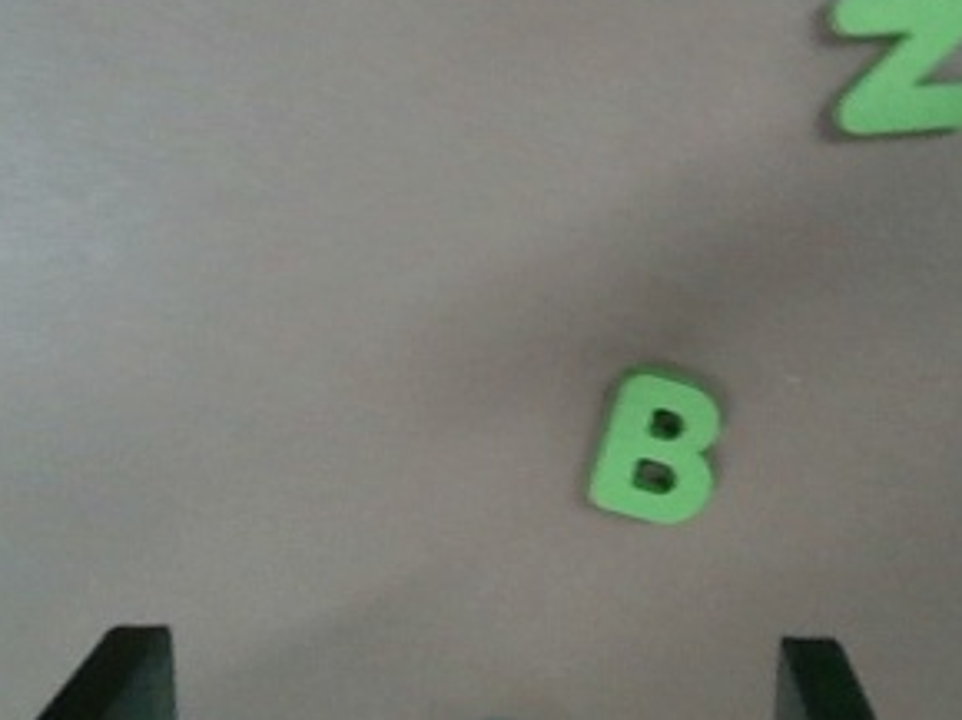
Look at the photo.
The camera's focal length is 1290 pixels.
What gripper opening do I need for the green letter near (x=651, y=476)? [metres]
0.02 m
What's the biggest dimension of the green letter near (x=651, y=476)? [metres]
0.03 m
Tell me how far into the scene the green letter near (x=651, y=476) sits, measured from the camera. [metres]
0.29 m
